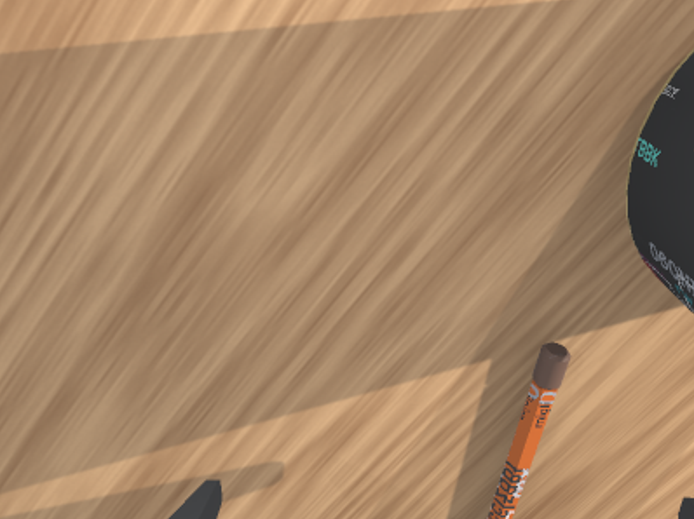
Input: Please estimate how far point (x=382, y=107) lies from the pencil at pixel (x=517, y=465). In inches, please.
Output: ~4.0 inches
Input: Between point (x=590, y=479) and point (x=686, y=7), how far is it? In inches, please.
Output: ~5.2 inches
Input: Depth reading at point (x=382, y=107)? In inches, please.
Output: ~4.5 inches
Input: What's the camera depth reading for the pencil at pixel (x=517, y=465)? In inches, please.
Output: ~6.1 inches
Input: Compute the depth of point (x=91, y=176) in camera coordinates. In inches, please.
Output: ~4.6 inches
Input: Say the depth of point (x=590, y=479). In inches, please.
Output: ~6.8 inches
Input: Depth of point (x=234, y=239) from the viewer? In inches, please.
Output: ~4.9 inches
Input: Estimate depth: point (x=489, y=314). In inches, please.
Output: ~5.5 inches
